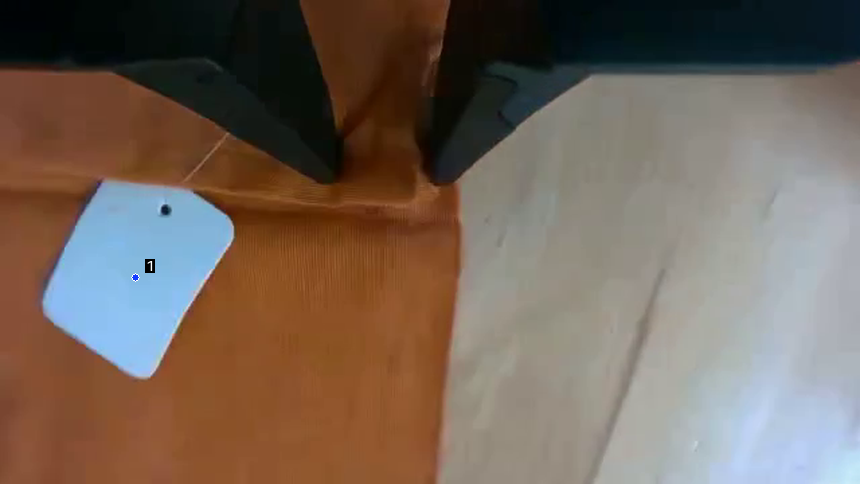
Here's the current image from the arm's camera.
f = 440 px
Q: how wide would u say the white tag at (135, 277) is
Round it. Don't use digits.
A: Four centimetres
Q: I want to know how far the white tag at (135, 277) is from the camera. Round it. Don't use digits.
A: Twelve centimetres
